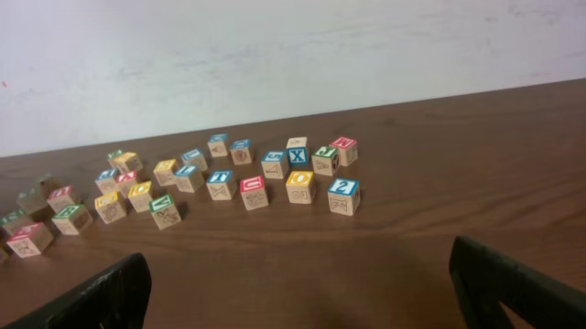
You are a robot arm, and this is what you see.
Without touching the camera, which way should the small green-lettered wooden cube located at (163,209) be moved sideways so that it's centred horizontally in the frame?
right
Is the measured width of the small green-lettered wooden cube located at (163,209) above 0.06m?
no
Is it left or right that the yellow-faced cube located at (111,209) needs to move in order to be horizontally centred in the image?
right
